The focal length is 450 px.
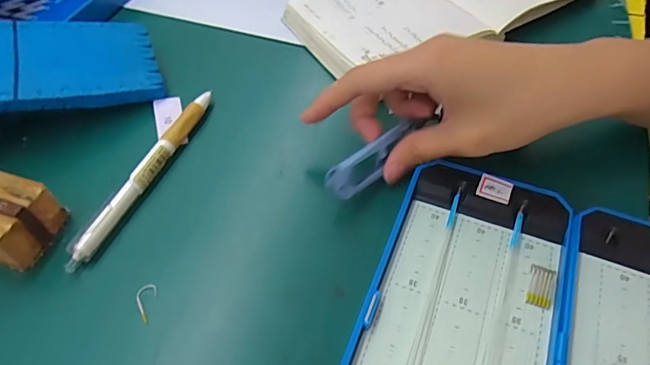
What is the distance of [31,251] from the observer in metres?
0.240

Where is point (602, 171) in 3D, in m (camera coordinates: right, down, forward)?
(0.169, -0.006, 0.276)

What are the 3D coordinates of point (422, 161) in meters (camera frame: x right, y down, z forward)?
(0.057, -0.012, 0.268)

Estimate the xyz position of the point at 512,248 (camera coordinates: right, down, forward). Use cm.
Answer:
(10.0, 3.5, 24.2)

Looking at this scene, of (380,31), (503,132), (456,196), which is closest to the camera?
(503,132)

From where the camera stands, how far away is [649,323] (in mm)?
219

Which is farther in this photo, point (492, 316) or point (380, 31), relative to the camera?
point (380, 31)

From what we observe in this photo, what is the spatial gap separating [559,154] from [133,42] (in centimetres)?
29.8

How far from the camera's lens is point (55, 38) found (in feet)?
1.000

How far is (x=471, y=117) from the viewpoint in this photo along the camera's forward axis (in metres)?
0.236

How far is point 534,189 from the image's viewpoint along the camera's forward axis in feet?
0.846

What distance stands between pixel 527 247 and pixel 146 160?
223 mm

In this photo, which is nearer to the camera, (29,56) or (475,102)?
(475,102)

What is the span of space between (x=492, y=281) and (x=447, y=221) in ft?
0.131

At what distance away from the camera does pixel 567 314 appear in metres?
0.215

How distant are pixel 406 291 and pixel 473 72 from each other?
0.114m

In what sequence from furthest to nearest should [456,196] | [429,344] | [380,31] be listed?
1. [380,31]
2. [456,196]
3. [429,344]

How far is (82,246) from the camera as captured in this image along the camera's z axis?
0.784 feet

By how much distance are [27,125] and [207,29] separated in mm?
156

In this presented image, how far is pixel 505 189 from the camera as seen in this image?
258mm

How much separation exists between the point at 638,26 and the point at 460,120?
242 mm

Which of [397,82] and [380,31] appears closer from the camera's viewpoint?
[397,82]

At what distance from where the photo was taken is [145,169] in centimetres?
27.0
